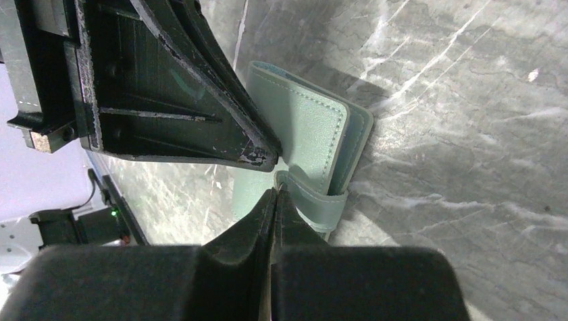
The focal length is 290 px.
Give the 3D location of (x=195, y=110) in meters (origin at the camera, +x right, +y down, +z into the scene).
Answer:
(-0.040, -0.023, 0.134)

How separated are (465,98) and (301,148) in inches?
2.82

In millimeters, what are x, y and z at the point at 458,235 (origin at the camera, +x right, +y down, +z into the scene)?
(69, 30, 114)

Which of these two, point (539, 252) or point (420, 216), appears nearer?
point (539, 252)

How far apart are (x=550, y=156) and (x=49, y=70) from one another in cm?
17.7

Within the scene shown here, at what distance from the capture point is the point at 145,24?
0.343ft

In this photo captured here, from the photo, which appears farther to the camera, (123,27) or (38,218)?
(38,218)

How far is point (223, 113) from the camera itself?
13.4cm

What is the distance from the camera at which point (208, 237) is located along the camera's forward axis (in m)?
0.29

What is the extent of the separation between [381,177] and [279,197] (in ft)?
0.16

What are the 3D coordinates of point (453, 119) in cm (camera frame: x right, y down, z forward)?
(6.3, -1.5, 10.7)

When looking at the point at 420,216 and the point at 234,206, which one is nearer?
the point at 420,216

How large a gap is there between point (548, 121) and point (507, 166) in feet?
0.06

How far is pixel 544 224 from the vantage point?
0.306ft

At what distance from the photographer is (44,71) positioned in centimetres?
11.0

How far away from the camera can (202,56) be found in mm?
126

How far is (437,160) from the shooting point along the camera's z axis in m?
0.11

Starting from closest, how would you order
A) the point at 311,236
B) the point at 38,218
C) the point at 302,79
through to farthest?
the point at 311,236
the point at 302,79
the point at 38,218

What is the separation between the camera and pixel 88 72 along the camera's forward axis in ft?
0.37

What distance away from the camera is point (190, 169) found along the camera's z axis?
0.945 feet

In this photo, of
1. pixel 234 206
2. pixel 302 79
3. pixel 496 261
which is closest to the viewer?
pixel 496 261

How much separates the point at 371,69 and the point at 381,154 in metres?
0.04
